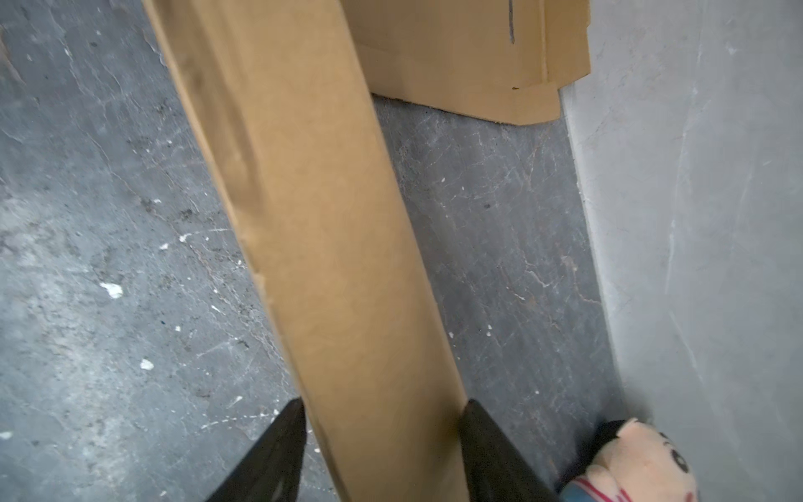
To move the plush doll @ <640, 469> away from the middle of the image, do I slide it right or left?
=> Right
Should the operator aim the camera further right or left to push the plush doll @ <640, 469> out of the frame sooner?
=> Left
